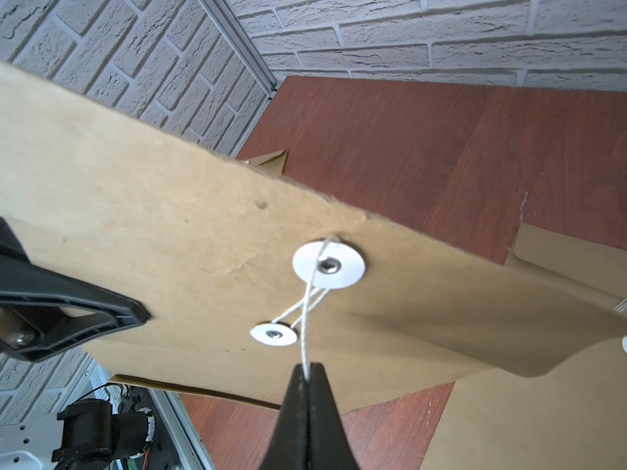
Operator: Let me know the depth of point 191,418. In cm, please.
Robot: 45.9 cm
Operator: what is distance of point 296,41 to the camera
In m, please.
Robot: 0.584 m
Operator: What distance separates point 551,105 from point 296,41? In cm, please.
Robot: 49.1 cm
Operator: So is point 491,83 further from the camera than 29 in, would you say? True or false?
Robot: False
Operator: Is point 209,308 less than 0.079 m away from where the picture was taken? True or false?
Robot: False
